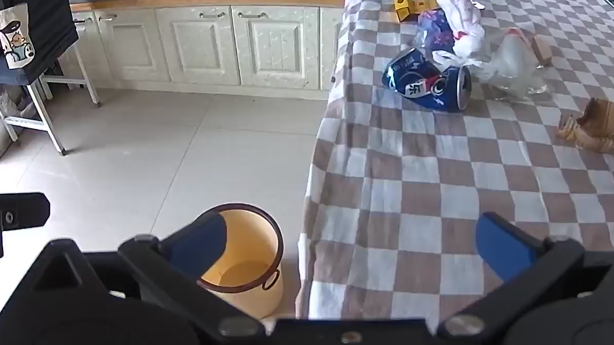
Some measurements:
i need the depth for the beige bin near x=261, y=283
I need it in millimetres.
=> 769 mm.
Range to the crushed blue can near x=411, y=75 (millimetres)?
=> Around 468 mm.
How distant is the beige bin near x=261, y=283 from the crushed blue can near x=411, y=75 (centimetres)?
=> It comes to 57.5 cm.
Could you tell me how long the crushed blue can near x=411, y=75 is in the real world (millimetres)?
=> Roughly 106 mm at its longest.
